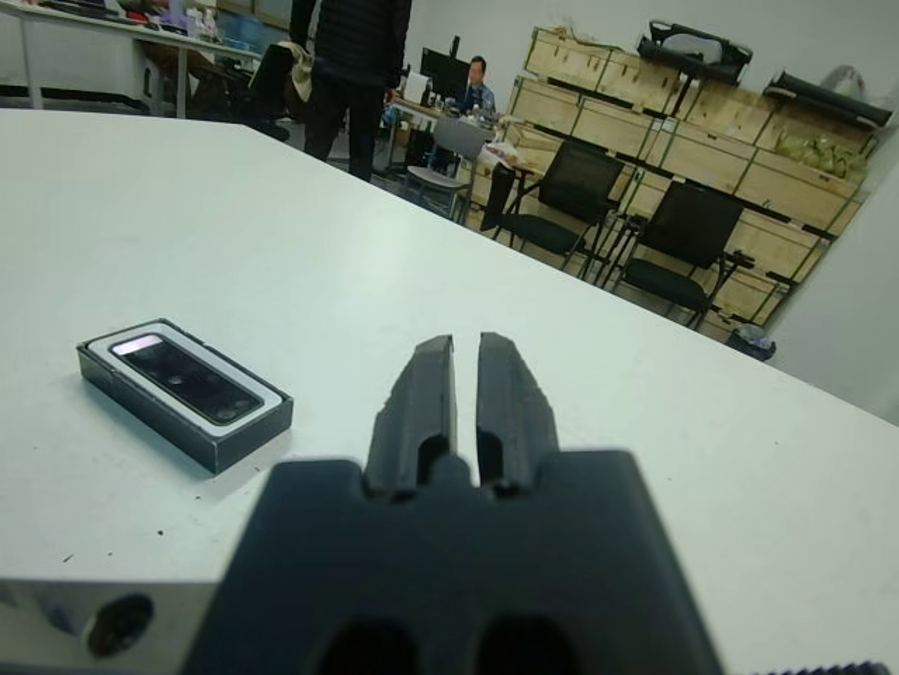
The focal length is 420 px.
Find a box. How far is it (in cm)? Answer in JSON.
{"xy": [153, 415], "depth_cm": 21.0}
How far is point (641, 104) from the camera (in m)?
2.480
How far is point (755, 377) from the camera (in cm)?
53.1
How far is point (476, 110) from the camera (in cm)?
341.4
